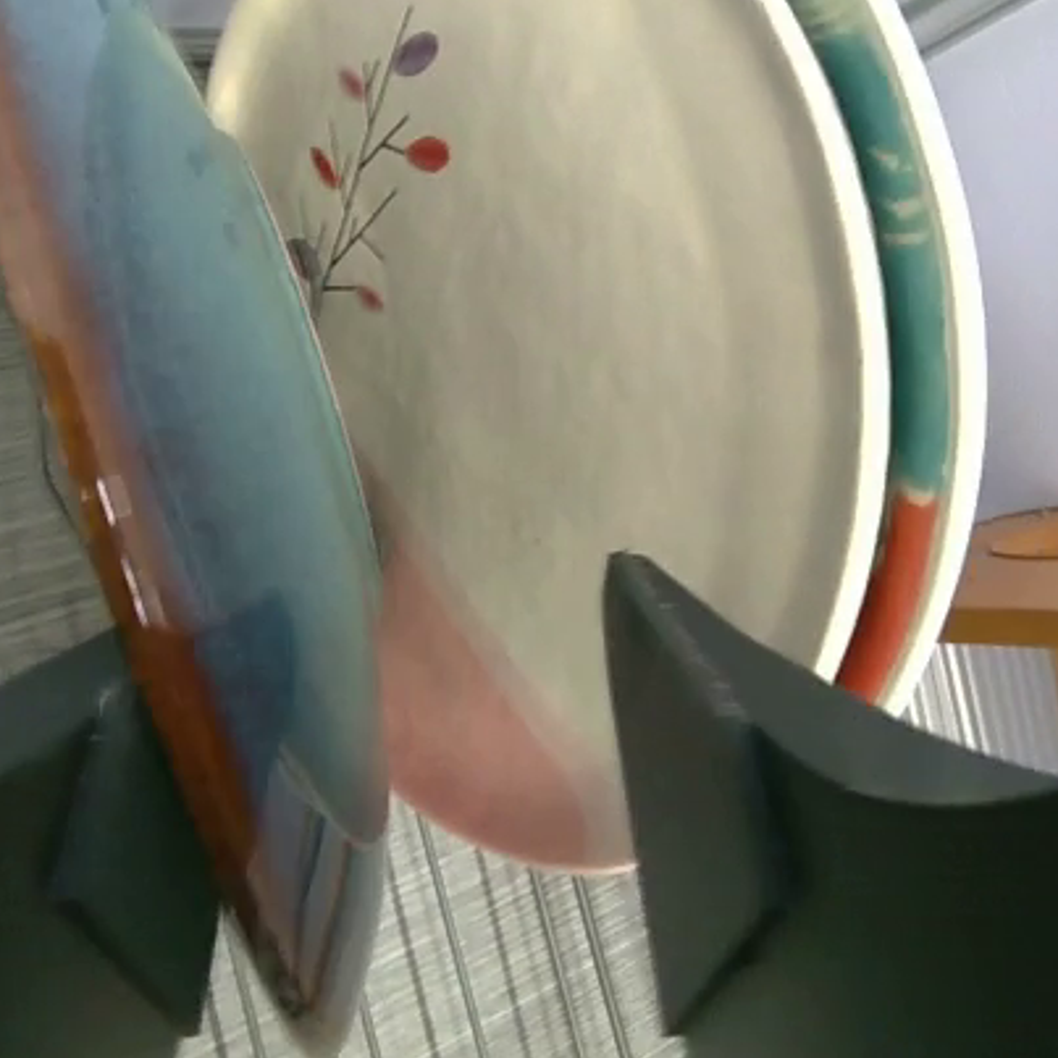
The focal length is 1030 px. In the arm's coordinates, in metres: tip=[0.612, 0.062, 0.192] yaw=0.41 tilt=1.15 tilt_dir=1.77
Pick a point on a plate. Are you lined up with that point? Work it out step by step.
Plate: pixel (518, 87)
Where the gripper would land if lowered vertically: (197, 631)
Offset right in the picture ≈ 0.019 m
Offset up in the picture ≈ 0.089 m
Picture right, in the arm's axes = (cos(yaw), sin(yaw)) = (cos(0.41), sin(0.41)) = (0.917, 0.399)
Picture up, in the arm's axes = (-sin(yaw), cos(yaw)) = (-0.399, 0.917)
Move = offset right · picture right + offset up · picture up = 0.019 · (0.917, 0.399) + 0.089 · (-0.399, 0.917) = (-0.018, 0.089) m
New position = tip + move = (0.612, 0.062) + (-0.018, 0.089) = (0.594, 0.151) m
Distance to move = √((-0.018)² + 0.089²) = 0.091 m
Lined up (within 0.02 m)? 0.091 ≥ 0.02, so no
